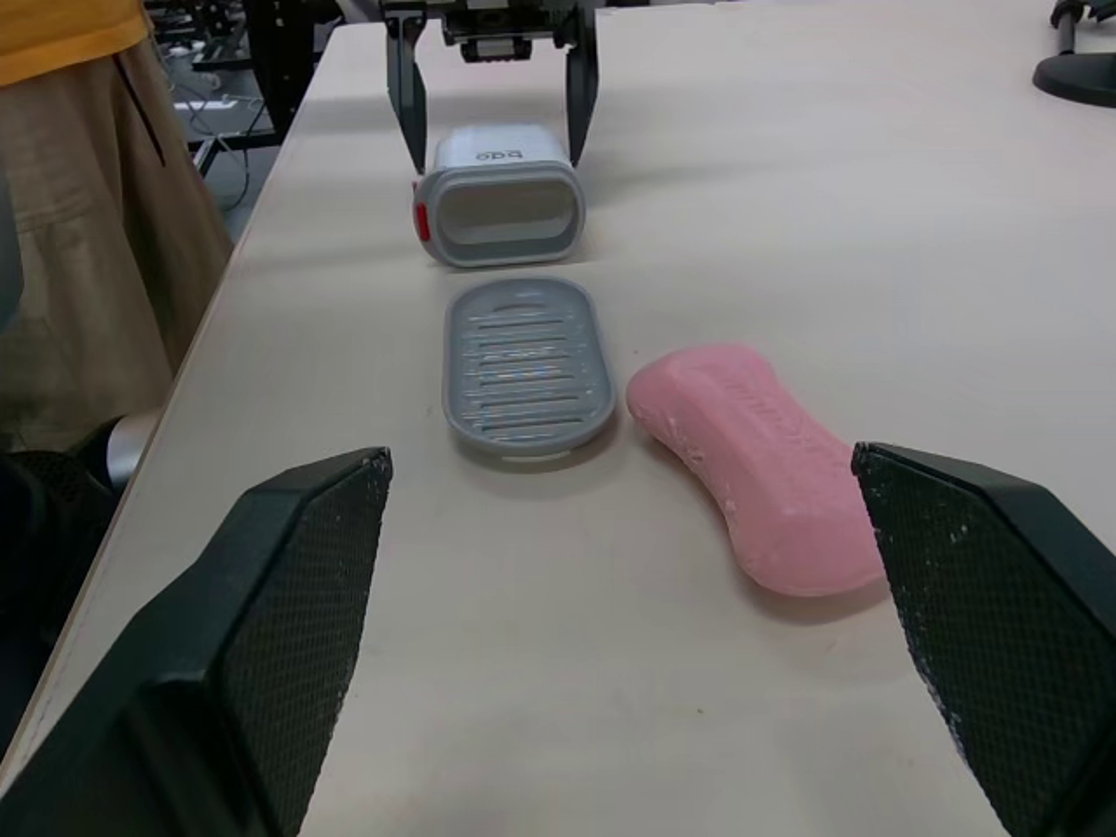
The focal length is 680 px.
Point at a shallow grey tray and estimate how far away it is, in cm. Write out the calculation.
Location: (529, 391)
Opposite edges: (445, 367), (605, 367)
Apparent size = 605 − 445 = 160 px
Physical size ≈ 5.2 cm
Distance = focal length × physical size ÷ apparent size = 680 × 5.2 ÷ 160 = 22.1 cm
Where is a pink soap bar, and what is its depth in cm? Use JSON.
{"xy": [715, 401], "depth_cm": 18.2}
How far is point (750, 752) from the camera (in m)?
0.13
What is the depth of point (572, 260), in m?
0.29
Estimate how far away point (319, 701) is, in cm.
7.5
